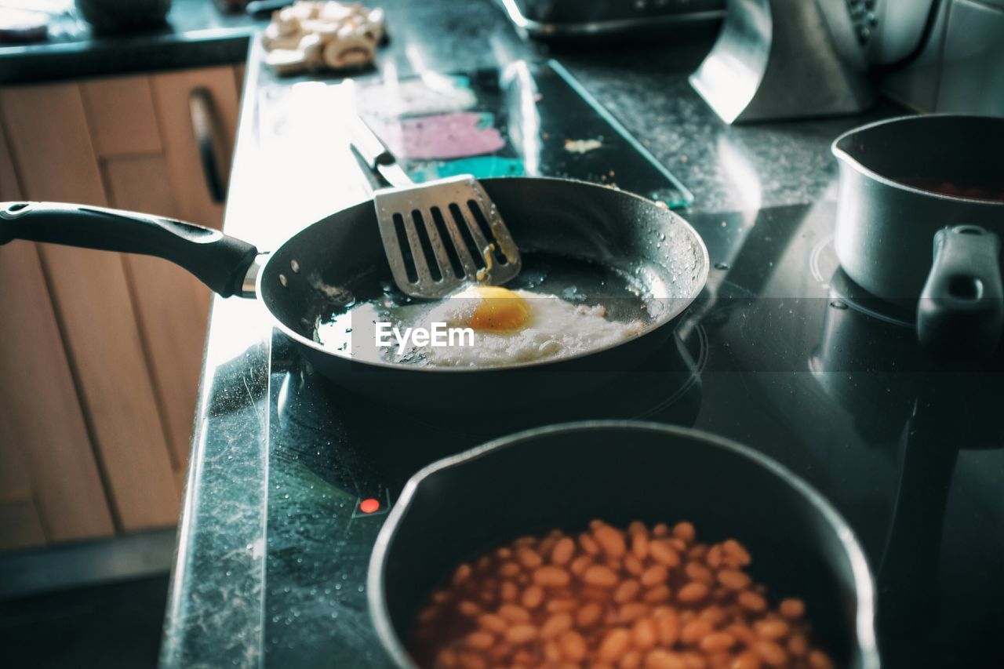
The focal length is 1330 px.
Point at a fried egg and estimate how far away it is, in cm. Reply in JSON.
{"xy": [519, 328], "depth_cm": 69.7}
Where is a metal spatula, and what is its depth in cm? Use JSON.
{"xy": [436, 228], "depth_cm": 77.8}
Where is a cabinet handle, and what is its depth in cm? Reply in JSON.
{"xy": [208, 142], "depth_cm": 122.9}
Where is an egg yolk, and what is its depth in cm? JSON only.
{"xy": [495, 308], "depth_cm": 69.7}
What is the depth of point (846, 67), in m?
1.026
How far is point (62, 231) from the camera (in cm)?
69.7
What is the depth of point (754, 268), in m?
0.788
